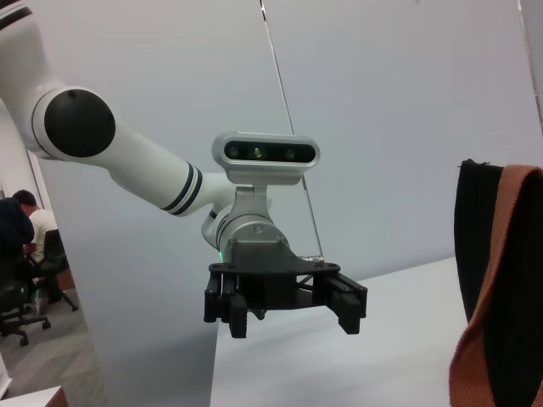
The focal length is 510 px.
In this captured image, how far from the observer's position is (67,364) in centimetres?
289.2

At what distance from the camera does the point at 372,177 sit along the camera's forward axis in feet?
2.77

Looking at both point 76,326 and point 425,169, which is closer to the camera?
point 425,169

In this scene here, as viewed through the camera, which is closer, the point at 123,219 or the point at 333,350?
the point at 333,350

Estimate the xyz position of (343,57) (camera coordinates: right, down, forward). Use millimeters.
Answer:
(105, -235, 819)

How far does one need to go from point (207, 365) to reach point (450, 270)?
420 millimetres

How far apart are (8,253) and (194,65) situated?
3.29m

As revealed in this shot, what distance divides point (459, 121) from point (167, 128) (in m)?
0.47

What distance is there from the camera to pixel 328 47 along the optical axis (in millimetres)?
816

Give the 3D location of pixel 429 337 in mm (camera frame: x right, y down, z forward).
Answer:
(168, 147, 570)

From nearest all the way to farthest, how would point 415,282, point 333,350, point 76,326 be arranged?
1. point 333,350
2. point 415,282
3. point 76,326

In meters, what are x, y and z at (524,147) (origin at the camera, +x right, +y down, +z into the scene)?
(0.407, -0.094, 0.853)

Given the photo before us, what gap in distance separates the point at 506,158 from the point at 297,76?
371 mm

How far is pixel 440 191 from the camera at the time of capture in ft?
2.80

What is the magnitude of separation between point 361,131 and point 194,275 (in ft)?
1.18

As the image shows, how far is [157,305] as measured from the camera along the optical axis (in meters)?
0.84

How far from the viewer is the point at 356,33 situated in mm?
816

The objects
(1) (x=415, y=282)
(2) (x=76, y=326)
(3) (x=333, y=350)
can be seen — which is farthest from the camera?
(2) (x=76, y=326)

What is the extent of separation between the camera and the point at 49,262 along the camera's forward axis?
3997mm

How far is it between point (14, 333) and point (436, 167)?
3623 mm

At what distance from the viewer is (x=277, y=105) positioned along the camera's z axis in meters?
0.82

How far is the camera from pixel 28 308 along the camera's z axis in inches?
156.02
